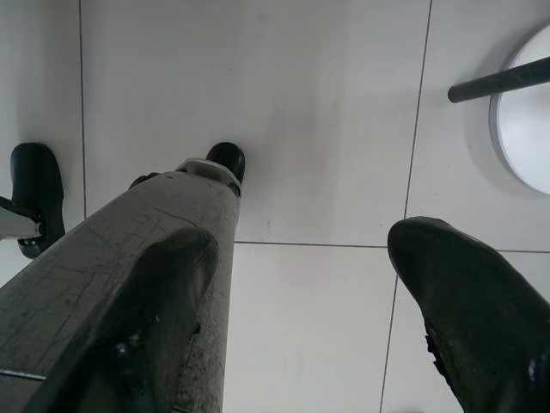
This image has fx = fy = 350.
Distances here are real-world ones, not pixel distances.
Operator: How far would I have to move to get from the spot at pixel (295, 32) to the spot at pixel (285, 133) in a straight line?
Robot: 6.2 inches
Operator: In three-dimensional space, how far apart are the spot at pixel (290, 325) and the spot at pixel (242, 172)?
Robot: 11.7 inches
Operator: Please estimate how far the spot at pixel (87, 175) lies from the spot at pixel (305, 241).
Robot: 15.1 inches
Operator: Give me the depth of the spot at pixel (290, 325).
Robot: 25.3 inches
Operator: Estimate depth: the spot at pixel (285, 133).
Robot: 22.7 inches
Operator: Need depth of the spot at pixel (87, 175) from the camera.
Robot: 22.6 inches
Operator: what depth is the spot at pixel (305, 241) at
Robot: 24.0 inches
